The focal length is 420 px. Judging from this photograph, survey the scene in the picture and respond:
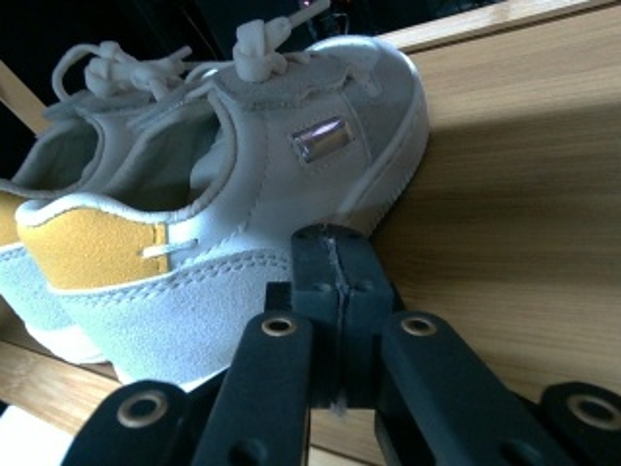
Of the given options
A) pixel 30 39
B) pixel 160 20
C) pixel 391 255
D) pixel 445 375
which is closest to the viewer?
pixel 445 375

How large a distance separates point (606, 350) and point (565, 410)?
4.7cm

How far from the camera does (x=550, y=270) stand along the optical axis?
10.9cm

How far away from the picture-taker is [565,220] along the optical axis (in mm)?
117

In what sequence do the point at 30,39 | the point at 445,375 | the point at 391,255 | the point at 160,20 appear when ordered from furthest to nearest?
the point at 160,20, the point at 30,39, the point at 391,255, the point at 445,375

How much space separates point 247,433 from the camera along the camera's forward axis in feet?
0.17

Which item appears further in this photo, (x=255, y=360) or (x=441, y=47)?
(x=441, y=47)

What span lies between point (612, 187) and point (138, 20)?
1.45m

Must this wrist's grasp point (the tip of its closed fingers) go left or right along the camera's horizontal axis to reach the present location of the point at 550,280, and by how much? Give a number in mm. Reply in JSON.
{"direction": "right", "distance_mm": 57}

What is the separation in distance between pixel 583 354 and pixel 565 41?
0.13 m

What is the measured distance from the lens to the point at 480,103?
16.7 cm

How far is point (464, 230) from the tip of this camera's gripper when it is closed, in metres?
0.05

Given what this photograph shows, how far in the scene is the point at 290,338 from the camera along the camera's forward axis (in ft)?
0.22

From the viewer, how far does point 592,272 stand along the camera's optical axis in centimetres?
10.4

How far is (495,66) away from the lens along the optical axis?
0.18 metres

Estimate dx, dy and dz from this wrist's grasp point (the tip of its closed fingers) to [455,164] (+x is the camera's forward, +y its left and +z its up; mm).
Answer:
(39, -48, 31)

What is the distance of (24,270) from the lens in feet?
0.44

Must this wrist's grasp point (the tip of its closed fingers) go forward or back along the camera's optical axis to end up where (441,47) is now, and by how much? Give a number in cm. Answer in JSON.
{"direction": "forward", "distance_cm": 9.5}

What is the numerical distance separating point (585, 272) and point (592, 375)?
0.084ft

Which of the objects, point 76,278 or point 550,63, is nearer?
point 76,278

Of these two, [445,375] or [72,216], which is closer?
[445,375]

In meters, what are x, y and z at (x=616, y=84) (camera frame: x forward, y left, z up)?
(0.143, -0.100, 0.049)

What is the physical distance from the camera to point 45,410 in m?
0.16

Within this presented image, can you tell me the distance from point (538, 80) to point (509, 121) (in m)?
0.02

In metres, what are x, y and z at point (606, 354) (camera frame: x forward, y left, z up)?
(0.092, -0.062, -0.026)

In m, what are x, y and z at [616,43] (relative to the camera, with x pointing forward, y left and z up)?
(0.156, -0.109, 0.068)

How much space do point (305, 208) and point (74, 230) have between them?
5.9 cm
